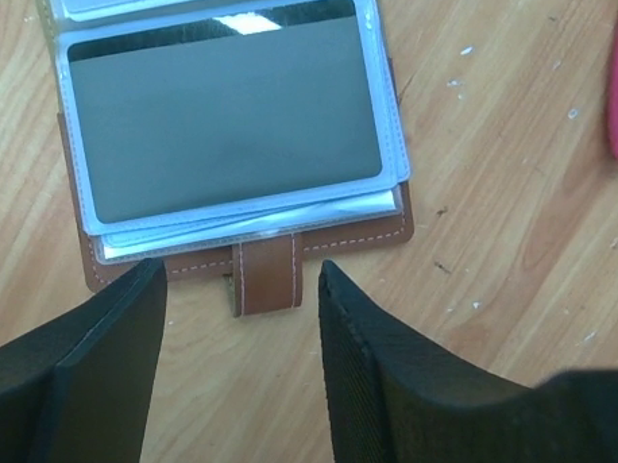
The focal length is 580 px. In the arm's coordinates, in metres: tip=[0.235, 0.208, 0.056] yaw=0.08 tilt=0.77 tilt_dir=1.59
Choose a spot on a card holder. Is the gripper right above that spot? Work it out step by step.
Card holder: pixel (262, 265)
Where the gripper would land: (234, 253)
Gap right in the picture ≈ 0.009 m
Gap up in the picture ≈ -0.004 m
Picture right, in the arm's axes = (cos(yaw), sin(yaw)) = (cos(0.08), sin(0.08)) = (0.997, 0.080)
Picture up, in the arm's axes = (-sin(yaw), cos(yaw)) = (-0.080, 0.997)
Move = gap right · picture right + gap up · picture up = 0.009 · (0.997, 0.080) + (-0.004) · (-0.080, 0.997) = (0.009, -0.003) m
Target = tip + move = (0.235, 0.208) + (0.009, -0.003) = (0.244, 0.205) m
Distance to move = √(0.009² + (-0.003)²) = 0.009 m
Lined up (within 0.02 m)? 0.009 < 0.02, so yes
